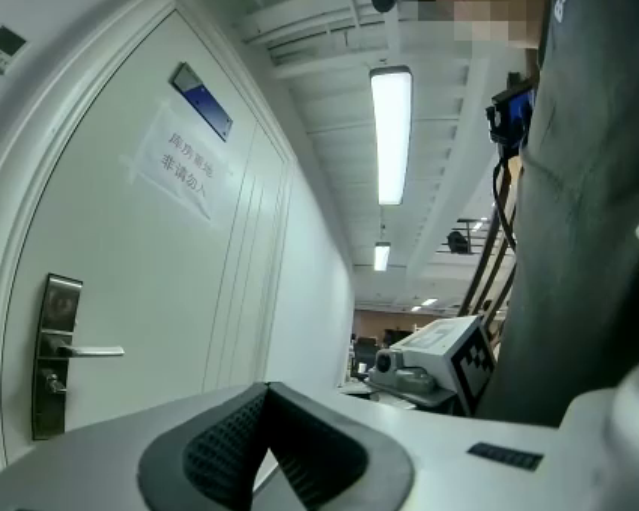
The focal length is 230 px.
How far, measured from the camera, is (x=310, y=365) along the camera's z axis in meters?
1.927

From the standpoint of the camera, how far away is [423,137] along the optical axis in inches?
67.40

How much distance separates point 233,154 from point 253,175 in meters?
0.153

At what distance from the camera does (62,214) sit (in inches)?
9.76

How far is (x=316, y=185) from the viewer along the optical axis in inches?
77.82

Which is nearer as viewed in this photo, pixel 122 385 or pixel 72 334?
pixel 72 334

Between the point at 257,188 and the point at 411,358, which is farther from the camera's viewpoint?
the point at 257,188

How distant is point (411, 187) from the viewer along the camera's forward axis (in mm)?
2345

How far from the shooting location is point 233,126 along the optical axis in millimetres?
779

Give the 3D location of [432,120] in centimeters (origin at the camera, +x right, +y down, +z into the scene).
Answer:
(86.1, -98.3, 154.6)

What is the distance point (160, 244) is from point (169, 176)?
7.38 inches

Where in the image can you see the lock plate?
(53,355)

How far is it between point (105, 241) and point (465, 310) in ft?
7.865

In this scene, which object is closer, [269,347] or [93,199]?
[93,199]

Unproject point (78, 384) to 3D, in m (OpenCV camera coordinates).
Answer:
(-0.463, 0.256, 0.247)

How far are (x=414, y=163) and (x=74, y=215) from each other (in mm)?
2302

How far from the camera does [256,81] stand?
944mm

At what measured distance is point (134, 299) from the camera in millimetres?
405
